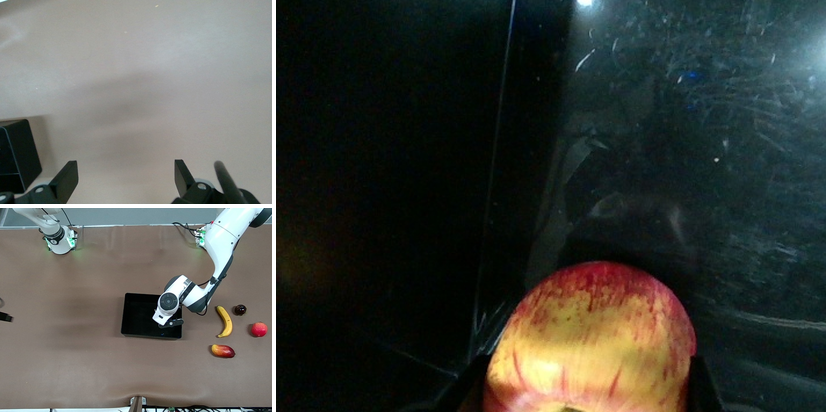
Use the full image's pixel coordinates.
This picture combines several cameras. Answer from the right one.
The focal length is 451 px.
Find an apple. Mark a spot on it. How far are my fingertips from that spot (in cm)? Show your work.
Where the fingertips would meet: at (589, 391), depth ≈ 16.4 cm
Apple: at (589, 385), depth ≈ 12.4 cm
Forward = object depth − fingertip depth = 12.4 − 16.4 = -4.0 cm
Right of the fingertips ≈ 0.2 cm
Down from the fingertips ≈ -1.7 cm
Total distance = √(forward² + right² + down²) = √((-4.0)² + 0.2² + (-1.7)²) = 4.4 cm
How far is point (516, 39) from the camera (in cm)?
16.0
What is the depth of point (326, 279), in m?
0.110
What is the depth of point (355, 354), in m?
0.129
